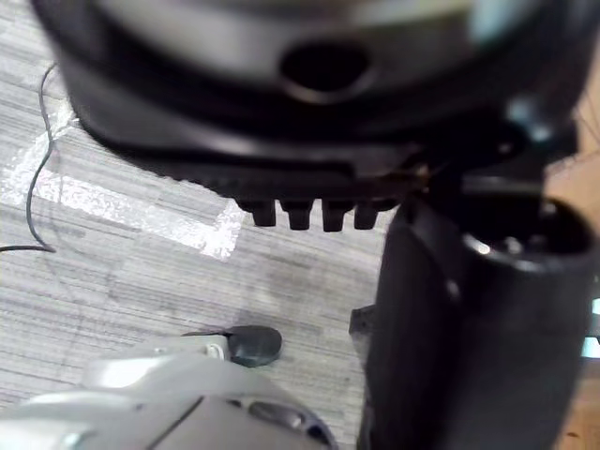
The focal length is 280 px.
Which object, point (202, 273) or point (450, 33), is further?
point (202, 273)

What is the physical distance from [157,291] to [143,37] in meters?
0.55

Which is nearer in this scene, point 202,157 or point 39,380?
point 202,157

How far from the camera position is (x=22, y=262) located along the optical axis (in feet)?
1.56

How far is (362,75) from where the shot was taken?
1.89 inches

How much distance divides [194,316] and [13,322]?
0.28 metres

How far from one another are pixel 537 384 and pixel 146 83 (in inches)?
3.53

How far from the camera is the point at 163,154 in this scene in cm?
6.1

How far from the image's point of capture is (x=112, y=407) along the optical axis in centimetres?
12.4

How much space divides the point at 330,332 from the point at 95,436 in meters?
0.53

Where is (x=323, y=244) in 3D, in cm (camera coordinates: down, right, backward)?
(1.0, 2.6, -65.0)

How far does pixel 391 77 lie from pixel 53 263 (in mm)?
647

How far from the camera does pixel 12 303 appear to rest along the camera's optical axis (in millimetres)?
458

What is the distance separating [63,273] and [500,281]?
647 millimetres

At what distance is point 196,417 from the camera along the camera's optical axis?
0.12 meters

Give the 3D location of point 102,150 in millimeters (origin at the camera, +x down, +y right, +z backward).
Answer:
(-180, -423, -560)

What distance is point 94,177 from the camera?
54.1 cm

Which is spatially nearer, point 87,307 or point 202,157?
point 202,157

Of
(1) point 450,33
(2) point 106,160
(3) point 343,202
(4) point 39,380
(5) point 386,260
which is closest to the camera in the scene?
(1) point 450,33

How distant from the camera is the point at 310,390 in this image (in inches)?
22.02

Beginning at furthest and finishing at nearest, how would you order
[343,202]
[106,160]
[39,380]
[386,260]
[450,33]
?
[106,160]
[39,380]
[343,202]
[386,260]
[450,33]

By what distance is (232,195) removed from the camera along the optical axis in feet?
0.25

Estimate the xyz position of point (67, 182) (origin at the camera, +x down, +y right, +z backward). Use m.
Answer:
(-0.109, -0.464, -0.524)
